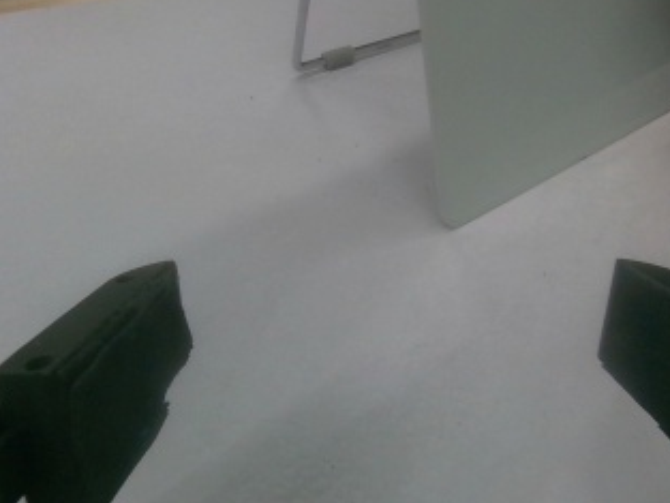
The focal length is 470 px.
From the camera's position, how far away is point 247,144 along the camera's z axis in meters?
0.226

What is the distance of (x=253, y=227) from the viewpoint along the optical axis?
0.615ft

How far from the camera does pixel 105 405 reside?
69 mm

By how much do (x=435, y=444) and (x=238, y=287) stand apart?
3.29 inches

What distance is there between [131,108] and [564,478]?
251 mm

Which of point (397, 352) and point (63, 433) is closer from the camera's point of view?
point (63, 433)

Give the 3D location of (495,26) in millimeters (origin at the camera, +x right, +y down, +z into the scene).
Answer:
(56, -79, 161)

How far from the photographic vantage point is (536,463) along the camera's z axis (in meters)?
0.126

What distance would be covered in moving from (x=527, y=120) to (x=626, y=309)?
0.434 feet

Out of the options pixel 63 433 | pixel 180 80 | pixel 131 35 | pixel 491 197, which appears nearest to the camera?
pixel 63 433

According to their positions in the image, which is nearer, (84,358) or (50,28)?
(84,358)

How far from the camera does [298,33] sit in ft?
0.846

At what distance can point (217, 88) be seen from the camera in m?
0.261

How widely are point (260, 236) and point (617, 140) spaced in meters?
0.185

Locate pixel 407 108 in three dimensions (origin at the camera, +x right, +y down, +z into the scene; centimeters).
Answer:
(3.9, -7.7, 24.9)

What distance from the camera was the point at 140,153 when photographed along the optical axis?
221 mm

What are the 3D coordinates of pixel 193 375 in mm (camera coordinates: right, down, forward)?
(-43, 38, 144)

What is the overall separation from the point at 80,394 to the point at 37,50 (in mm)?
307

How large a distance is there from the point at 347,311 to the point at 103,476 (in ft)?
0.327

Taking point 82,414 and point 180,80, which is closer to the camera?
point 82,414

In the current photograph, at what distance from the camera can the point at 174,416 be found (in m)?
0.135

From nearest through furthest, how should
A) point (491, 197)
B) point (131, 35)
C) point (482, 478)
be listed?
1. point (482, 478)
2. point (491, 197)
3. point (131, 35)

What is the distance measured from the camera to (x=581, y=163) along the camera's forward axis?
0.217 metres
